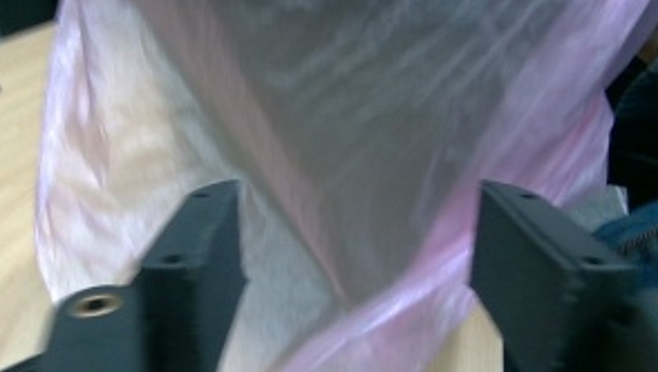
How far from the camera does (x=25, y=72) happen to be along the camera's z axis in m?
0.528

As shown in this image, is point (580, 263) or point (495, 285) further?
point (495, 285)

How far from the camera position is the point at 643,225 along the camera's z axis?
10.83 inches

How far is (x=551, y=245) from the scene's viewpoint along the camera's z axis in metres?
0.082

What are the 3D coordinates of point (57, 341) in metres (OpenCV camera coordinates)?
(-0.036, 0.021, 0.063)

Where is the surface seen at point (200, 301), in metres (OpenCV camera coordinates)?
(-0.021, 0.019, 0.078)

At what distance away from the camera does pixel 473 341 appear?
273 mm

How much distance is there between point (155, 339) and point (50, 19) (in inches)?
66.78

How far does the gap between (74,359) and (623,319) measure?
79mm

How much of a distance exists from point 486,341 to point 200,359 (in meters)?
0.232

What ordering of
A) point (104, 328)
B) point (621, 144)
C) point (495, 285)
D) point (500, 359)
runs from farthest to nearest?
point (621, 144) → point (500, 359) → point (495, 285) → point (104, 328)

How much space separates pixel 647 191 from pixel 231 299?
536 millimetres

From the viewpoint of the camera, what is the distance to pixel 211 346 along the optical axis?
0.084 meters

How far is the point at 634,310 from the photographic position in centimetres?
7.1

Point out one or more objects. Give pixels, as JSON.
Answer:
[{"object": "pink bag", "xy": [339, 169]}]

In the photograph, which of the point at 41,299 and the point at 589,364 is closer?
the point at 589,364

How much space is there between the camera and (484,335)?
0.911 feet

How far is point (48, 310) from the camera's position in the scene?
26.0 cm
